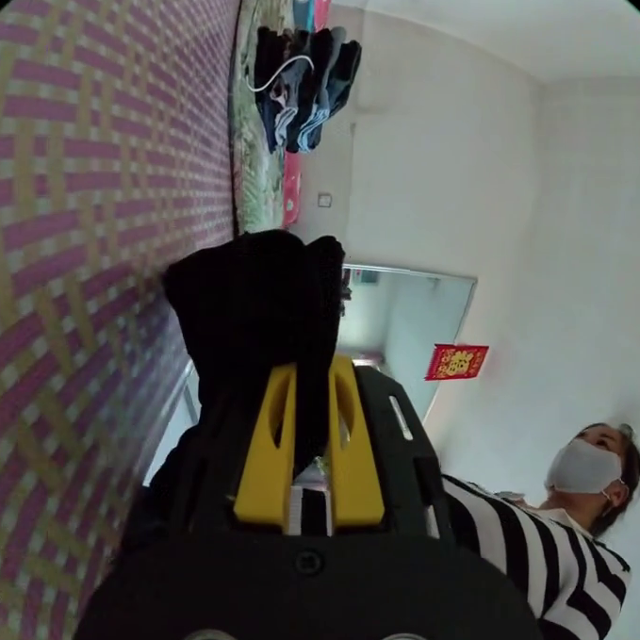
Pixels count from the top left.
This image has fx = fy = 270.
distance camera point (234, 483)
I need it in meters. 0.061m
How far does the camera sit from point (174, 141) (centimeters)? 22.4cm
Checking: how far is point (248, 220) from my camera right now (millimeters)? 519mm
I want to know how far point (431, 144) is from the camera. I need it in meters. 1.499m
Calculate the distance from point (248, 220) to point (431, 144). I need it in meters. 1.651m
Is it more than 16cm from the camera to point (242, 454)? No
